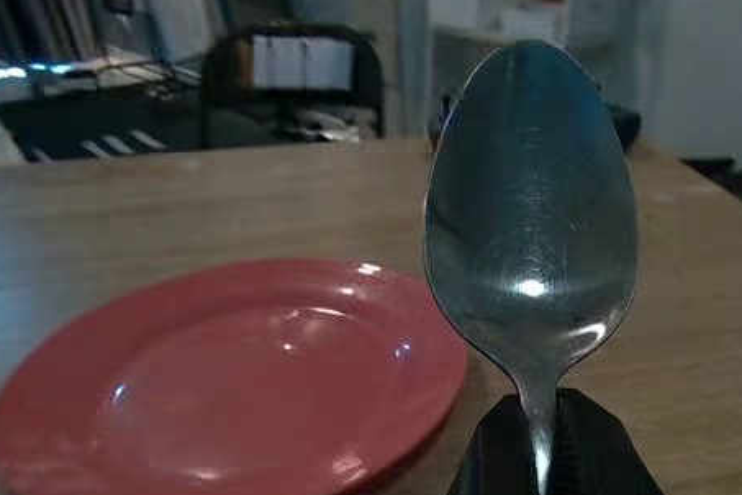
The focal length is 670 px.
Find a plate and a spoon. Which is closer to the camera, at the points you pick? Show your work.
Plate: at (218, 392), depth ≈ 31.4 cm
Spoon: at (529, 205), depth ≈ 12.3 cm
Depths: 12.3 < 31.4
Closer to the camera: spoon
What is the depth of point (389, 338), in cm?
34.7
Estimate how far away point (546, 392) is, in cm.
10.4
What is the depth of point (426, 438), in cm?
28.0
